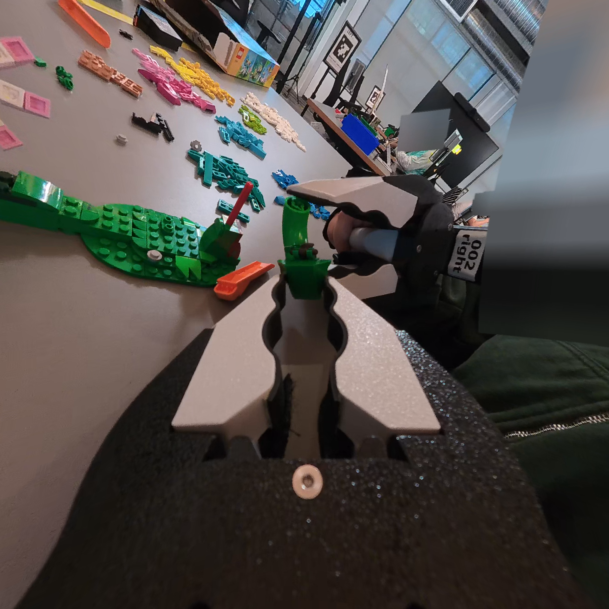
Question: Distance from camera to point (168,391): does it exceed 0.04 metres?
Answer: Yes.

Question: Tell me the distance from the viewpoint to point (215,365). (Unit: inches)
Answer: About 3.1 inches.

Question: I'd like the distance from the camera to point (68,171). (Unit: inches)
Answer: About 6.6 inches.

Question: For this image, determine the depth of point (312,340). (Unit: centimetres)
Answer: About 21.7 centimetres.

